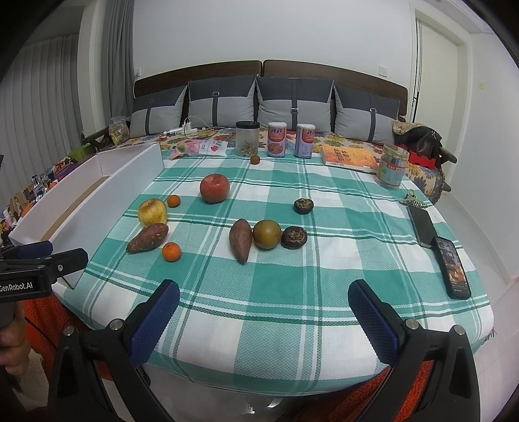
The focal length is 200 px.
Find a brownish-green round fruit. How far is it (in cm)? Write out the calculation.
Position in the image: (267, 230)
Endpoints: (267, 219), (267, 249)
Size in the image = 249 - 219 = 30 px
Real size ~ 4.8 cm
Depth = focal length * real size / size in the image = 200 * 4.8 / 30 = 32.0 cm
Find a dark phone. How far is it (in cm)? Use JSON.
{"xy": [424, 229], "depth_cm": 37.0}
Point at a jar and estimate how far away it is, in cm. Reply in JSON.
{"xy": [247, 130], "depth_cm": 62.6}
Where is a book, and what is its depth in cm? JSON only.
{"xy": [354, 158], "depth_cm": 64.1}
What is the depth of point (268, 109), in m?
1.295
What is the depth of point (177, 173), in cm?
57.9
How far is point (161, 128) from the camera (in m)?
1.370
